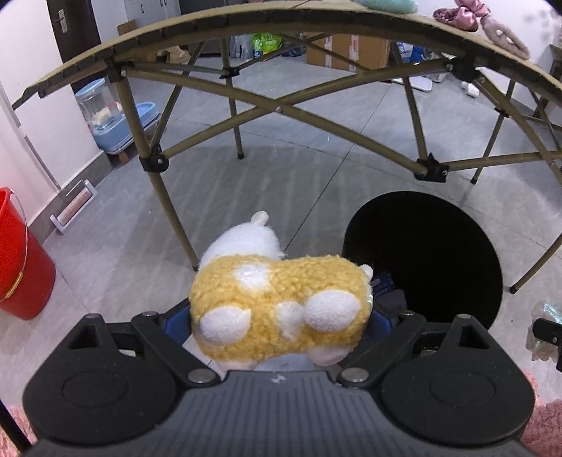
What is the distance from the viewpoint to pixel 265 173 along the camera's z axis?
2.560 ft

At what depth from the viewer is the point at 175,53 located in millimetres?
1804

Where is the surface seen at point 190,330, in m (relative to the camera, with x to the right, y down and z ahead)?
(-0.042, 0.045, 0.114)

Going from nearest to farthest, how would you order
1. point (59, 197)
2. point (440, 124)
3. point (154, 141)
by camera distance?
point (154, 141), point (59, 197), point (440, 124)

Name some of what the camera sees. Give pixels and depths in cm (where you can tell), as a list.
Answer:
- red bucket (21,260)
- black trash bin (485,267): 26.9 cm

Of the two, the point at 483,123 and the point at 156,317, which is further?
the point at 483,123

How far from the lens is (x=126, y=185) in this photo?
0.803 meters

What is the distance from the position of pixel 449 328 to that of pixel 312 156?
0.801 meters

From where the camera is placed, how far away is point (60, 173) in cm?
66.9

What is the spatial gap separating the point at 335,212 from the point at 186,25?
0.574 metres

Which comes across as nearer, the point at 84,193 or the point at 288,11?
the point at 288,11

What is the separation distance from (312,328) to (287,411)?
59 millimetres

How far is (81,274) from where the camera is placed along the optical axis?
0.589 meters

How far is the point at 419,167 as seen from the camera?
292 millimetres

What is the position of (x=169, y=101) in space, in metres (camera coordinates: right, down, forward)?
(-0.192, -0.233, 0.385)

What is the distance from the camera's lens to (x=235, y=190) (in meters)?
0.743

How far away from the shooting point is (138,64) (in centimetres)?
24.8

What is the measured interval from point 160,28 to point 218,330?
0.238 meters
